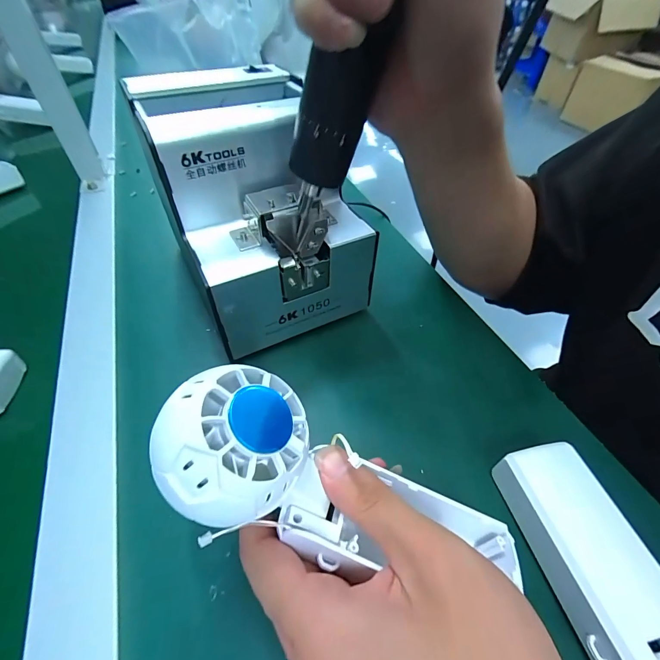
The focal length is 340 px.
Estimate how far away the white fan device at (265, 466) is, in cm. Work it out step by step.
Opposite edges: (194, 375), (521, 590)
Real size ~ 17.1 cm
Size in pixels = sqrt((521 - 194)**2 + (590 - 375)**2) = 391 px
Distance = focal length * real size / size in pixels = 340 * 17.1 / 391 = 14.9 cm
